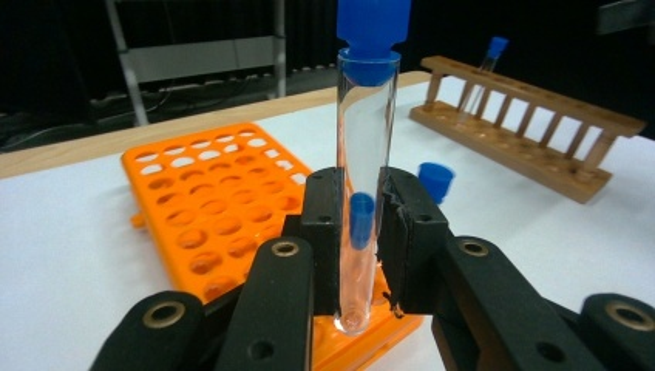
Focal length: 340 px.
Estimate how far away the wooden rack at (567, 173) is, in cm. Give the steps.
Physical size ≈ 21.3 cm
Opposite edges: (427, 102), (601, 158)
Size in the image = sqrt((601 - 427)^2 + (158 - 102)^2) = 183 px
Distance from the camera = focal length * physical size / size in the image = 340 * 21.3 / 183 = 39.6 cm
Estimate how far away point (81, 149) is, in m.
0.397
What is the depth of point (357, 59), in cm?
6.3
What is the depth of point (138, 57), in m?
1.487
